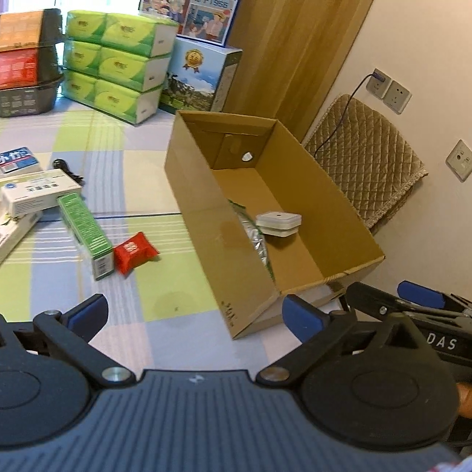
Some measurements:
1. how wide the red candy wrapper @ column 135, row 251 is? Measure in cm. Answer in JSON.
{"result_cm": 3.8}
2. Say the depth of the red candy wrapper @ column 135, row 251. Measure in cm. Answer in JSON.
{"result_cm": 35.5}
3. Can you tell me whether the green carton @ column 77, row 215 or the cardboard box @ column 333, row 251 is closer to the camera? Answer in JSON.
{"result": "green carton"}
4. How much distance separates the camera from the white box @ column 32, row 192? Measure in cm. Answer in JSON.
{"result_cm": 32.8}
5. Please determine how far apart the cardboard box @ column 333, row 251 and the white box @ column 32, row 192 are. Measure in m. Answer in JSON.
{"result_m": 0.472}
